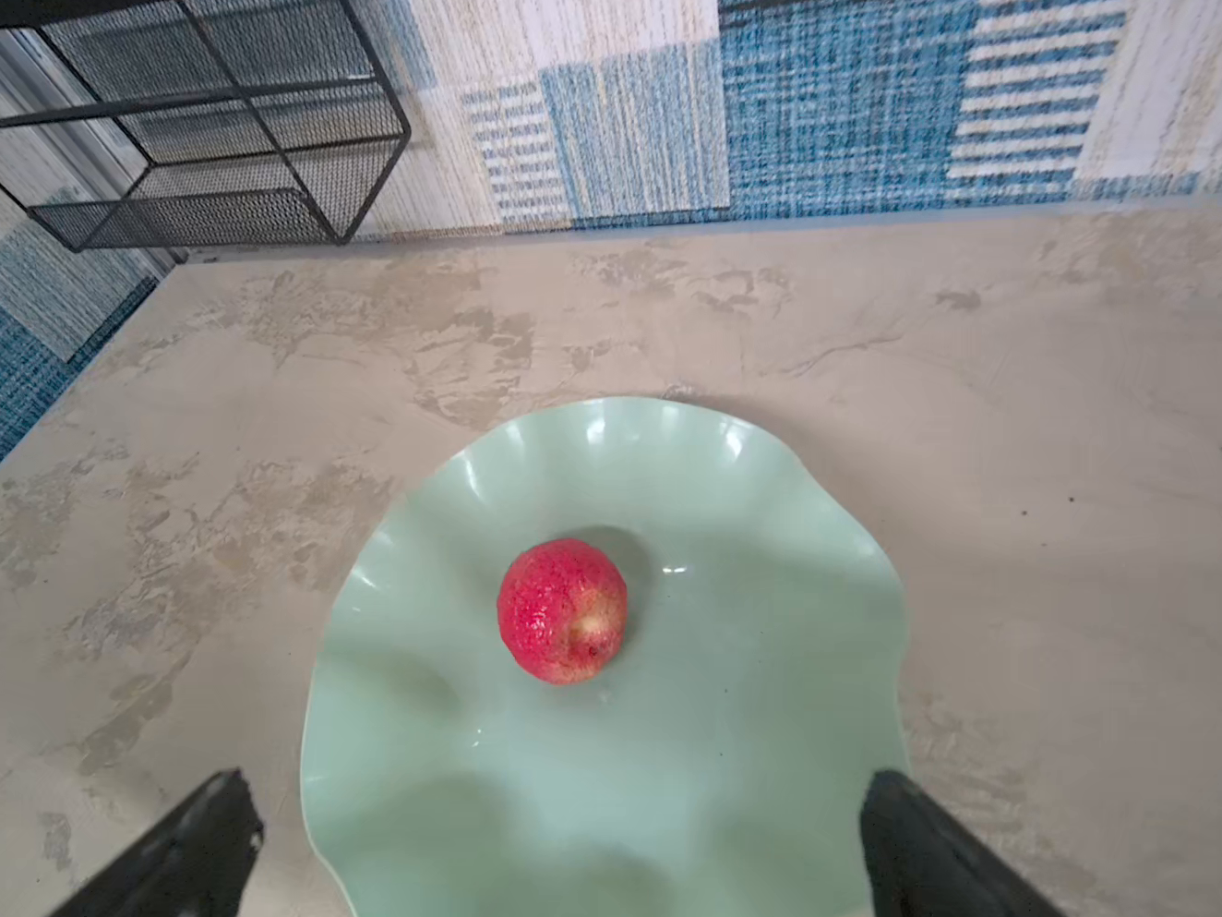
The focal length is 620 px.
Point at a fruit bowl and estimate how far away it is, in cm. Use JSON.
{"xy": [589, 850], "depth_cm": 24.7}
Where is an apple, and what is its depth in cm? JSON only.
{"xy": [564, 596], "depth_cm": 26.2}
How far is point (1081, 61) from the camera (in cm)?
34.9
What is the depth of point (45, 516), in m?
0.488
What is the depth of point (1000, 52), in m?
0.357
